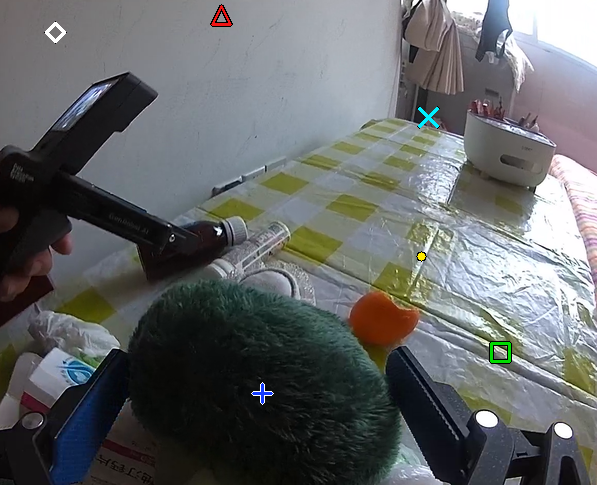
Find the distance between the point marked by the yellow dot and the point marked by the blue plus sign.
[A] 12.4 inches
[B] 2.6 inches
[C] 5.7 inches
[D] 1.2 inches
A
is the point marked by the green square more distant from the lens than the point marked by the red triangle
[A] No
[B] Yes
A
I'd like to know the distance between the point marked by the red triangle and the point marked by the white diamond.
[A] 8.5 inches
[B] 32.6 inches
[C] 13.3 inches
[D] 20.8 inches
C
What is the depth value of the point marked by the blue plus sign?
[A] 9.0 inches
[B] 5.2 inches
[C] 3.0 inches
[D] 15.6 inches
C
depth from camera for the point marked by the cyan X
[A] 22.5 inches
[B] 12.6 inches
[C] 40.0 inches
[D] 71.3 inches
D
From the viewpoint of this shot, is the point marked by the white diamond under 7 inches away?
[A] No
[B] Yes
A
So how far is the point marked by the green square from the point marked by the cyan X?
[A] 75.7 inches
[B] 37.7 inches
A
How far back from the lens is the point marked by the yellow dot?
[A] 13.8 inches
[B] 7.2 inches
A
